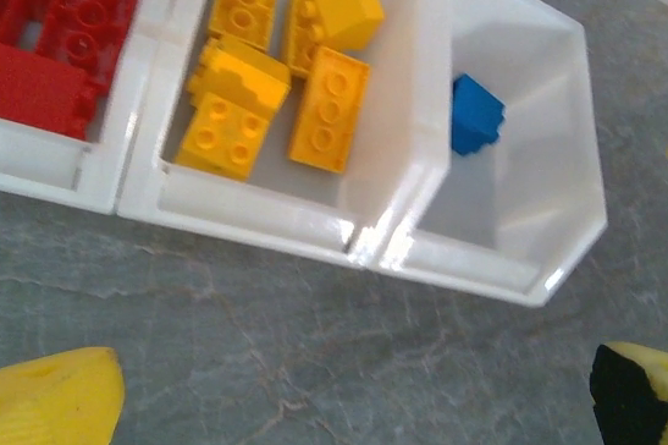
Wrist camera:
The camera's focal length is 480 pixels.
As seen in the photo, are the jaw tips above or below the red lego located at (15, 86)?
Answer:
below
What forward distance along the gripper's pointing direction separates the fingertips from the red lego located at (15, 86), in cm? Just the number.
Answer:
11.8
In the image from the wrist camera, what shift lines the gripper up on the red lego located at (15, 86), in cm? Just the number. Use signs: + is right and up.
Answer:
-13.5, 2.7
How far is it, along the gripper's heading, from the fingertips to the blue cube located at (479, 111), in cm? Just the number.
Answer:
23.2
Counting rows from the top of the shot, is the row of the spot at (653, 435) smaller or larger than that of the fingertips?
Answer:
larger
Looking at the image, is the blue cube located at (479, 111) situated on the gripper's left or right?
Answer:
right
